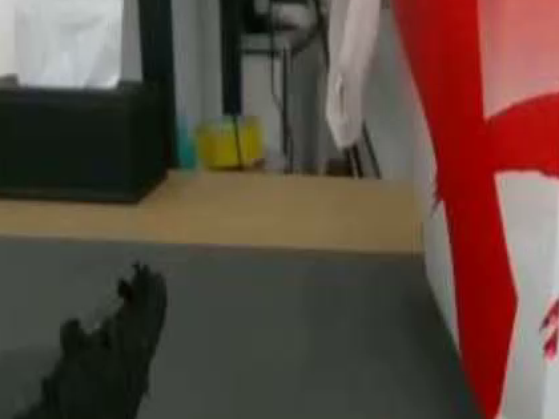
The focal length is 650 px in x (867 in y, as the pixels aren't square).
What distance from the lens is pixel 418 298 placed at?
543mm

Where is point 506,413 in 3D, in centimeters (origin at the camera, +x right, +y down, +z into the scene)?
(11.6, 7.8, 31.5)

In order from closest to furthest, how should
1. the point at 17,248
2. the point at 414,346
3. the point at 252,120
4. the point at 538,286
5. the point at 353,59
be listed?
1. the point at 538,286
2. the point at 353,59
3. the point at 414,346
4. the point at 17,248
5. the point at 252,120

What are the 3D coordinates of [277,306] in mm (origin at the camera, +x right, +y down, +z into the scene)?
(0, 60, 538)

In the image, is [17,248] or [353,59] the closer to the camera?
[353,59]

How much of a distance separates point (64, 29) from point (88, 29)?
2.8 cm

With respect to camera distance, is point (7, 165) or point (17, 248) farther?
point (7, 165)

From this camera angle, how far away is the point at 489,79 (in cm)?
30.3

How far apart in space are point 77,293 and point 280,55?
157.6 centimetres

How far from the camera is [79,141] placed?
2.546 feet

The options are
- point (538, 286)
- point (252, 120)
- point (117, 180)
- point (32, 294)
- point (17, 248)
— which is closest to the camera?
point (538, 286)

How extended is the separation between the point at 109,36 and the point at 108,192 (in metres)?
0.15

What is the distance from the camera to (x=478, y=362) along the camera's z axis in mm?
335

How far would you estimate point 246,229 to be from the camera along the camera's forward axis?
0.70 meters

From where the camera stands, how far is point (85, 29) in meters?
0.83

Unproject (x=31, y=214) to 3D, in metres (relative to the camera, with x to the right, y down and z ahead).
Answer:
(-0.263, 0.007, 0.754)

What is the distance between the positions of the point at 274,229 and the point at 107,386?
59.9cm

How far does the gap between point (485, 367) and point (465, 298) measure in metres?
0.03

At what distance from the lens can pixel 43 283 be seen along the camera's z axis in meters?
0.59

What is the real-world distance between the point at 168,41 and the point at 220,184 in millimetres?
273

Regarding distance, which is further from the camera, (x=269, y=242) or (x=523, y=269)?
(x=269, y=242)

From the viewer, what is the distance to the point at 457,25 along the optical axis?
0.32 m

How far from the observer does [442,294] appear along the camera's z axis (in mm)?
380
